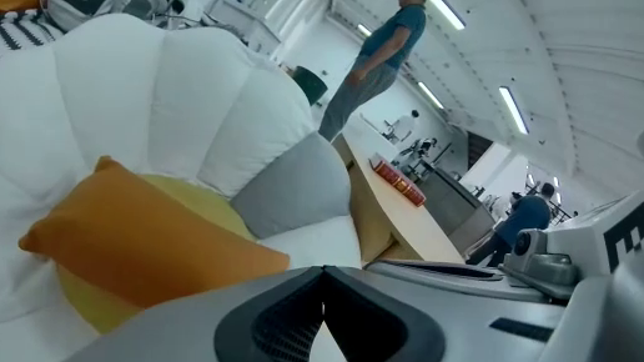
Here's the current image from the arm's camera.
Q: Not the length, the width: how wide is the cushion at (303, 189)? Tell me briefly.
A: Just about 19.2 cm.
Q: The cushion at (303, 189), length end to end? Answer in a sentence.
A: It measures roughly 30.8 cm.
Q: Tell me how far into the scene the cushion at (303, 189) sits, measured from the camera. Answer in a sentence.
A: I'd say 47.5 cm.
